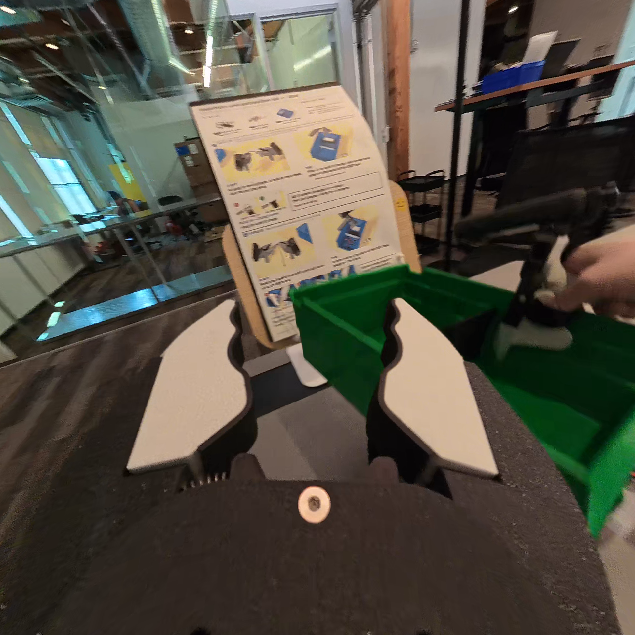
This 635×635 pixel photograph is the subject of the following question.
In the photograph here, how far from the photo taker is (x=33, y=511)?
1196 millimetres

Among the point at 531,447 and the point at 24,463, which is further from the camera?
the point at 24,463

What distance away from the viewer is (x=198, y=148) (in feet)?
16.252

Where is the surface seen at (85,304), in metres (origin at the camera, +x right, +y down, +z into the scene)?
(-3.001, -0.164, 3.441)

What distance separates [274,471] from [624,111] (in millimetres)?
6418

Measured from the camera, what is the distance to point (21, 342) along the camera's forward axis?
9.090 ft

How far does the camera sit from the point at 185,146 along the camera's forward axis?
487.6cm

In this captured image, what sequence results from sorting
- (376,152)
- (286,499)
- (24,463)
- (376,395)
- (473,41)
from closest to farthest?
(286,499) < (376,395) < (376,152) < (24,463) < (473,41)

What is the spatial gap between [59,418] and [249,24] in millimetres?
4449

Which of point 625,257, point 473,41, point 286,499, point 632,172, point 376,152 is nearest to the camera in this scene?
point 286,499

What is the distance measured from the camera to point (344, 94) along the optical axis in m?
0.502

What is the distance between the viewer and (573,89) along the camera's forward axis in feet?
6.295

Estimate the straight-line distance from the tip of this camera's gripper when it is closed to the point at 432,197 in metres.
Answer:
5.344

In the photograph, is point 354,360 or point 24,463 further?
point 24,463

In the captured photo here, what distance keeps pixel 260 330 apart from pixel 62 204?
6.779m

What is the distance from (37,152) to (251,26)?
4495 mm

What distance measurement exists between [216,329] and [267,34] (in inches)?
193.32

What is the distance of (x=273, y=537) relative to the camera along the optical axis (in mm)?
45

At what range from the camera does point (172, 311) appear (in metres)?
2.728

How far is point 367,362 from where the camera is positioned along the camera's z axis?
0.217 meters

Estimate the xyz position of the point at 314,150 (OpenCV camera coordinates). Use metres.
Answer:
(-0.005, -0.283, 0.452)

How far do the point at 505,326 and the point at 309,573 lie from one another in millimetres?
323

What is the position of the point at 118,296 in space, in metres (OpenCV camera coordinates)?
(-2.584, -0.269, 3.461)

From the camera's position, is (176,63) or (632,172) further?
(176,63)

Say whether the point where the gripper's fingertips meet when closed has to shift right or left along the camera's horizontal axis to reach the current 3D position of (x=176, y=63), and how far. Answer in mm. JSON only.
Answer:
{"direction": "left", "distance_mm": 2327}

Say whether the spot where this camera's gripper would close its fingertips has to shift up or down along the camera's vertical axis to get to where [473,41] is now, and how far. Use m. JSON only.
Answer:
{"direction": "up", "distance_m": 4.461}

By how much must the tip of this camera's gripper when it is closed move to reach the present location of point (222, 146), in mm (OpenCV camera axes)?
(-151, -266, 285)
